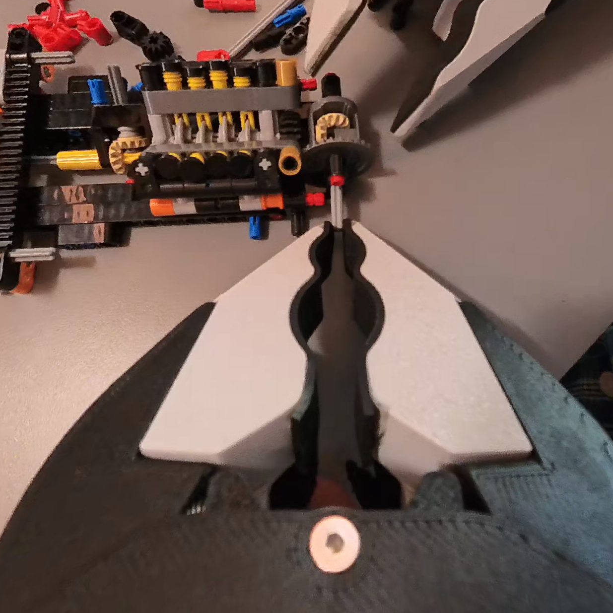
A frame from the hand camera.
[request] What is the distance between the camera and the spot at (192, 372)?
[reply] Roughly 81 millimeters.
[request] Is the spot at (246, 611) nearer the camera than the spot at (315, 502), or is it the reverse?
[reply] The spot at (246, 611).
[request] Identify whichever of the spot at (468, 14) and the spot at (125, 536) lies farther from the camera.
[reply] The spot at (468, 14).
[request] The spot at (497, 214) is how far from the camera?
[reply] Roughly 153 millimeters.
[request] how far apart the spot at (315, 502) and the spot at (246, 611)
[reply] Roughly 97 millimeters.
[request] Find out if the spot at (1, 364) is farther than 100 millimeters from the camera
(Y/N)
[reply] Y.
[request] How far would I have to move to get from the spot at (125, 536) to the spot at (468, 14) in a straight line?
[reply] Roughly 166 millimeters.
